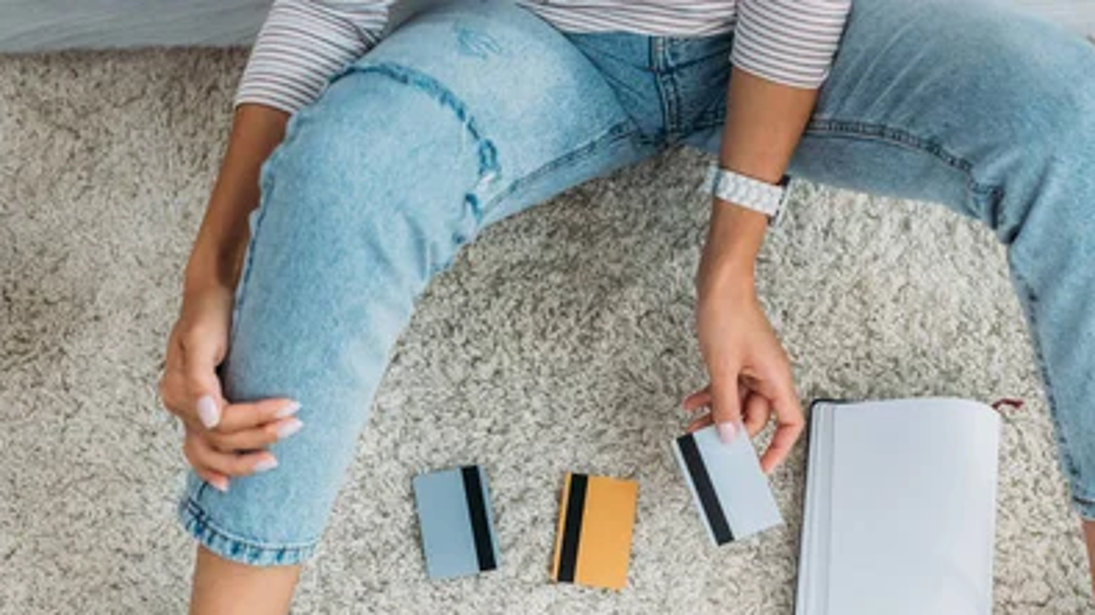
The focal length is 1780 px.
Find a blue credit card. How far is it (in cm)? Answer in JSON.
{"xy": [727, 486], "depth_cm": 129.9}
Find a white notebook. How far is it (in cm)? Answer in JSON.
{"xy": [899, 538], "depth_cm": 128.7}
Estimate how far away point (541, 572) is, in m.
1.325
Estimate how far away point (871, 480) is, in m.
1.295
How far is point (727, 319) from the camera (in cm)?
113.9
